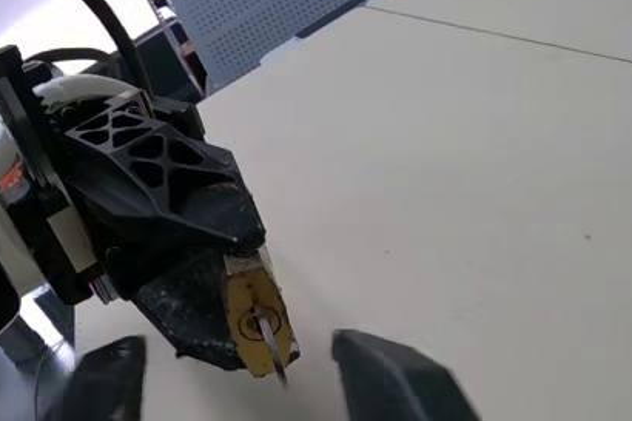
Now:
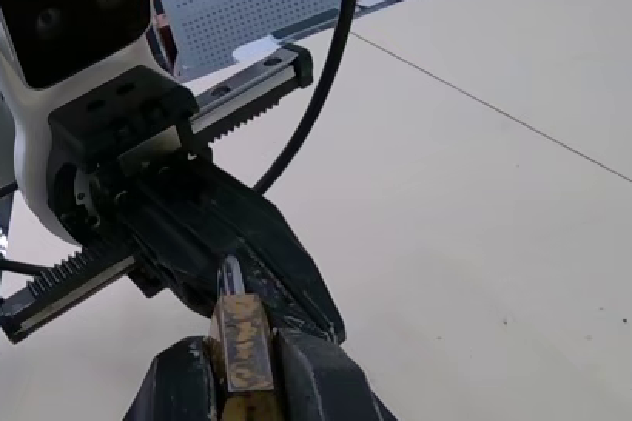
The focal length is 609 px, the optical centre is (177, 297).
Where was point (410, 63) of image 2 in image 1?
[434, 21]
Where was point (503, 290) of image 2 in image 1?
[566, 203]
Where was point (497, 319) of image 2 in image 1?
[564, 230]
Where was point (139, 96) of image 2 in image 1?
moved
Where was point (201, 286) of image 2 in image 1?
moved
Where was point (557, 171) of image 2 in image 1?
[605, 82]
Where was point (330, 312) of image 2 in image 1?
moved
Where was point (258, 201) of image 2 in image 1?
moved
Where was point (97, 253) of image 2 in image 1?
moved
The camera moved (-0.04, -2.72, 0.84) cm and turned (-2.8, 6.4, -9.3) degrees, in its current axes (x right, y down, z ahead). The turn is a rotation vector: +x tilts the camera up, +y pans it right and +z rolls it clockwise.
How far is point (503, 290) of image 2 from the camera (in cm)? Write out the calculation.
Match in image 1: (566, 203)
Lens distortion: too large to triangulate
Estimated depth ~ 28.7 cm
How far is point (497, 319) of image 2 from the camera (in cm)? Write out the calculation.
Match in image 1: (564, 230)
Lens distortion: too large to triangulate
Estimated depth ~ 27.3 cm
